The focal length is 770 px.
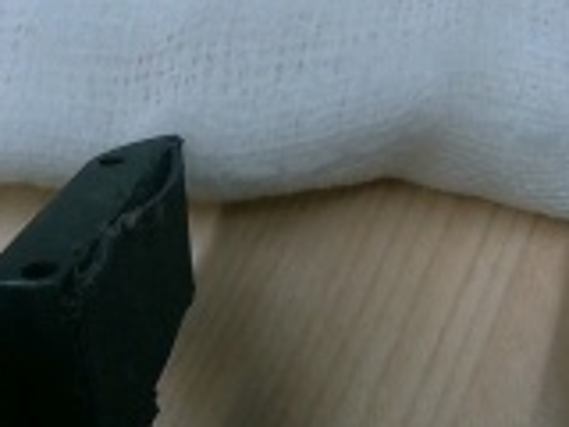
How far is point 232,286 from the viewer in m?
0.106

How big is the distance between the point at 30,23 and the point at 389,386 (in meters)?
0.072

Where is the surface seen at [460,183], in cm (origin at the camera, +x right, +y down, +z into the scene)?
(2.5, -0.4, 10.6)

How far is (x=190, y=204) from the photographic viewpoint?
0.110m

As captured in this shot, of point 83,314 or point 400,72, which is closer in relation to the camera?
point 83,314

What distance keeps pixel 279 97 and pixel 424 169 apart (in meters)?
0.022

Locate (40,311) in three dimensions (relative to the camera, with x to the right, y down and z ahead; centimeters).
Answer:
(-2.0, 0.8, 6.7)

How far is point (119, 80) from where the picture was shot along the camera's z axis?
102 millimetres

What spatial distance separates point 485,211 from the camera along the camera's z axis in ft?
0.350

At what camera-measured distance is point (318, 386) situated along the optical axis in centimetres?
10.0

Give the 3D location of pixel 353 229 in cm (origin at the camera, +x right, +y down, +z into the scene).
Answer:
(1.0, 0.2, 10.7)

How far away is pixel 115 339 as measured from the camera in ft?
0.243

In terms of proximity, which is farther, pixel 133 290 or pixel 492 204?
pixel 492 204

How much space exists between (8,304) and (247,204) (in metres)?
0.048

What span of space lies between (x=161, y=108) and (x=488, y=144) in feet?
0.142

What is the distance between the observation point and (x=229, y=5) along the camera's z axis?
0.363ft

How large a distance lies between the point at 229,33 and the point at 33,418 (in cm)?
5.6

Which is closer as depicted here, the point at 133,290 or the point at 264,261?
the point at 133,290

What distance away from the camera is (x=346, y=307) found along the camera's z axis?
103 millimetres

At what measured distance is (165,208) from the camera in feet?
0.282

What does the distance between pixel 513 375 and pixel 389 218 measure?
0.089ft
